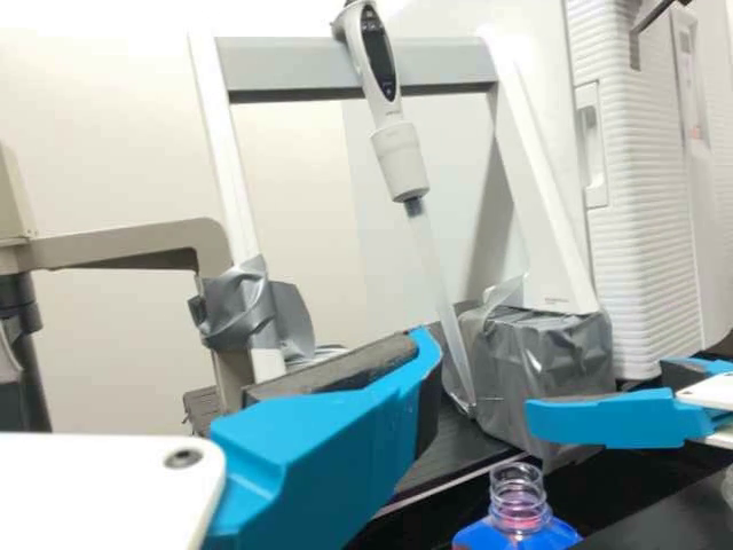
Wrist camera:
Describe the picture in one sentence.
A pipette hangs from a stand patched with silver tape, with blue gripper fingers in the foreground and an open bottle below.

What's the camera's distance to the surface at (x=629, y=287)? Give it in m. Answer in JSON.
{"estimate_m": 0.477}

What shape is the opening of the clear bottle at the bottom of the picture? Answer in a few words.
Round, like a circle

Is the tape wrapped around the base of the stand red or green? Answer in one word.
Silver

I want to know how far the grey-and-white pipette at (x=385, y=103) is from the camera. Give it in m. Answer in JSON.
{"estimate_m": 0.418}

